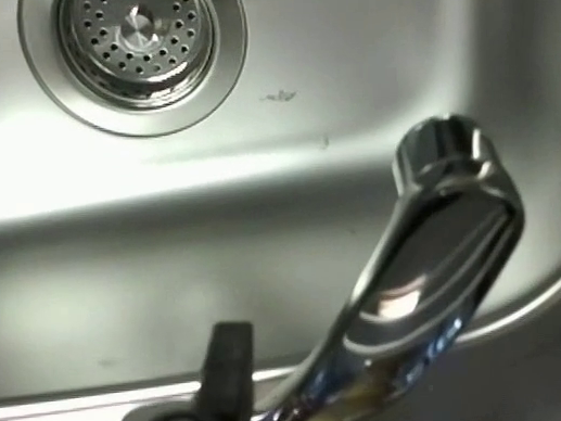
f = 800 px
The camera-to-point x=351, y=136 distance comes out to 49.8 centimeters.
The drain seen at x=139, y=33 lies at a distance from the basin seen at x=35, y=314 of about 16.7 centimeters.
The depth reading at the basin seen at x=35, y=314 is 44.0 centimeters.
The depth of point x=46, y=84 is 46.9 centimeters.
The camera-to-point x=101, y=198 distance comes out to 50.3 centimeters.
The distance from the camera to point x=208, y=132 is 49.2 centimeters.
